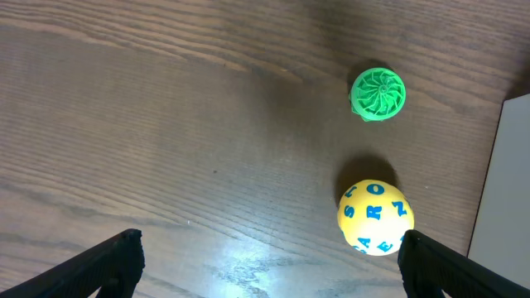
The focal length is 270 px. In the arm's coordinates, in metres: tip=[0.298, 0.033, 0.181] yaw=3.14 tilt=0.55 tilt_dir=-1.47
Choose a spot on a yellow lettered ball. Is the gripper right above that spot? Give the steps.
Yellow lettered ball: at (376, 215)
Where the gripper would land: (277, 197)
Offset right in the picture ≈ 0.082 m
Offset up in the picture ≈ -0.007 m
Picture right, in the arm's axes = (cos(yaw), sin(yaw)) = (cos(3.14), sin(3.14)) = (-1.000, 0.002)
Picture up, in the arm's axes = (-sin(yaw), cos(yaw)) = (-0.002, -1.000)
Move = offset right × picture right + offset up × picture up = 0.082 × (-1.000, 0.002) + (-0.007) × (-0.002, -1.000) = (-0.082, 0.007) m
Goal = tip + move = (0.298, 0.033) + (-0.082, 0.007) = (0.216, 0.040) m
Length of the move = √((-0.082)² + 0.007²) = 0.082 m
Lined up (within 0.02 m)? 0.082 ≥ 0.02, so no
